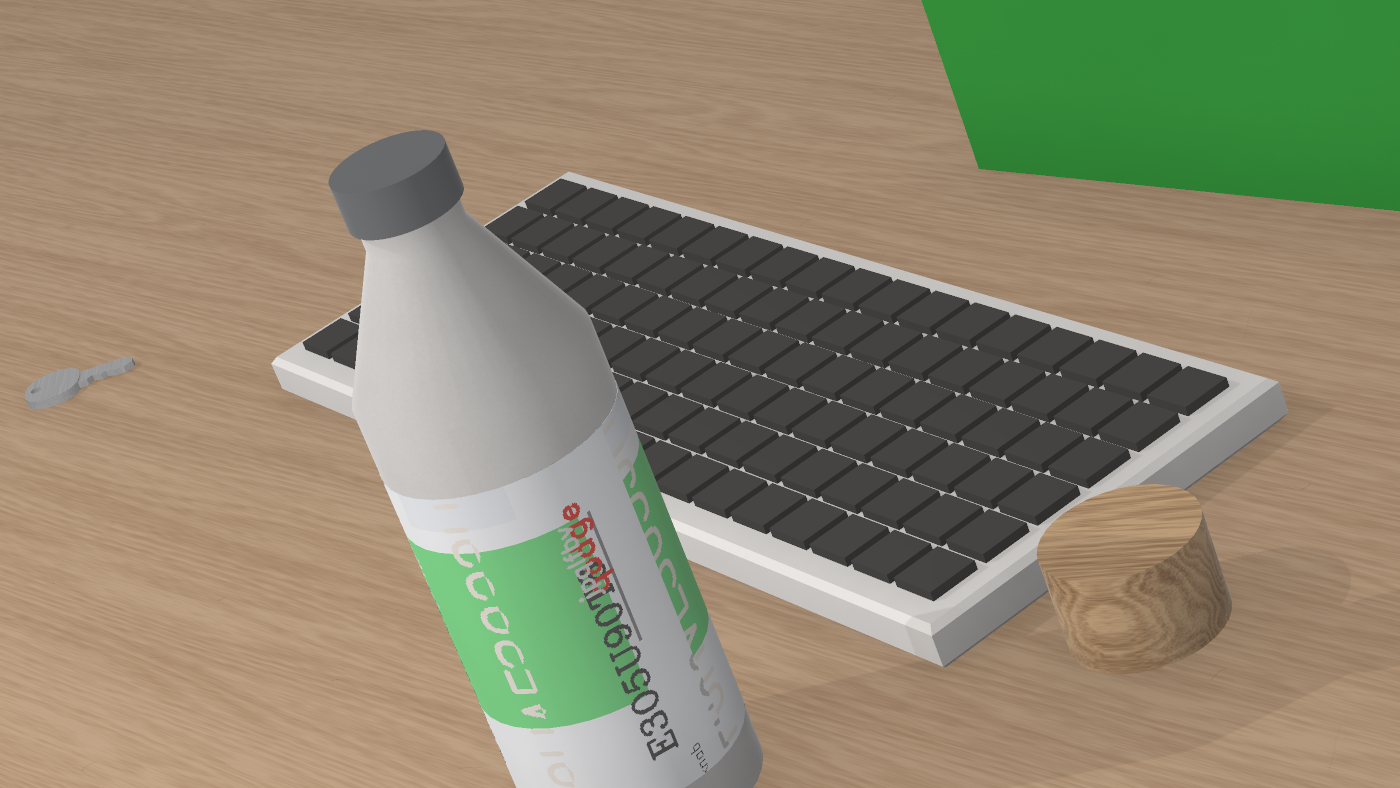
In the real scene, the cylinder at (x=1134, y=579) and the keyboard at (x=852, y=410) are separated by 168 mm, point to point.
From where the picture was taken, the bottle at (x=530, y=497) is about 966 mm away.
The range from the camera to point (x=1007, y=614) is 1052 mm.
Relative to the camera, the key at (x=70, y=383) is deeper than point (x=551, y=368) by 426 mm.
